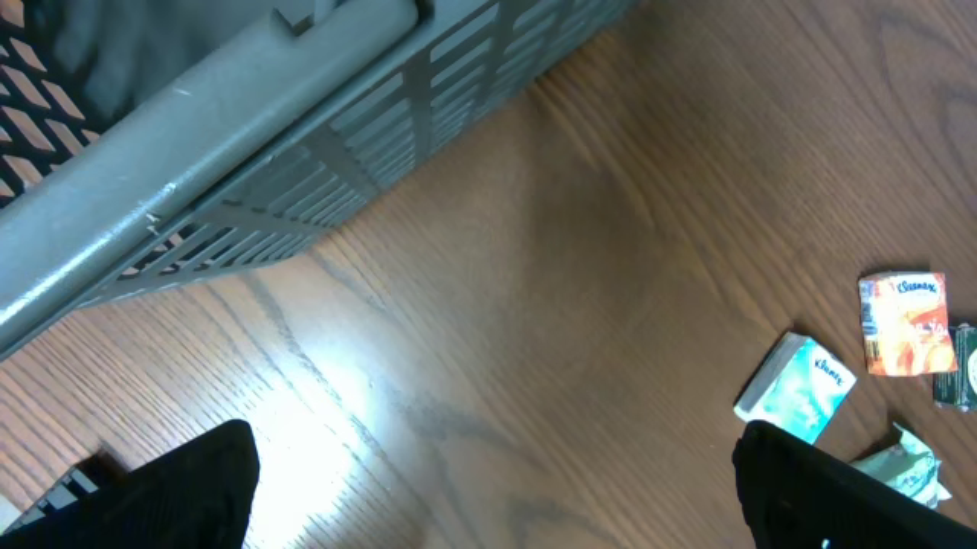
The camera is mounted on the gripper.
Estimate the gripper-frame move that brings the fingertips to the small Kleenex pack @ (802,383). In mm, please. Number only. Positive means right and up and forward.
219, -149, 208

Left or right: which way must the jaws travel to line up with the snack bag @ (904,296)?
right

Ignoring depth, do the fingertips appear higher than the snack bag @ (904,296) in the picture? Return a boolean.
false

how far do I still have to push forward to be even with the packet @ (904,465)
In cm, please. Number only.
18.9

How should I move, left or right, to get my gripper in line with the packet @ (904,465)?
right

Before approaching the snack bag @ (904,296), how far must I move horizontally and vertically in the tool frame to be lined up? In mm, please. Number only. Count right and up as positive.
297, -97

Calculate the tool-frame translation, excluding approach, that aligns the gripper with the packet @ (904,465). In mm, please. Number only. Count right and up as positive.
300, -209

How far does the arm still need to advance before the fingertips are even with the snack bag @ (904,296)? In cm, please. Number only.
24.1

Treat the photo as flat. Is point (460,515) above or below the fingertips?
below

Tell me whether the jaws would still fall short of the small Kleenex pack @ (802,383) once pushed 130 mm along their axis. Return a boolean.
true

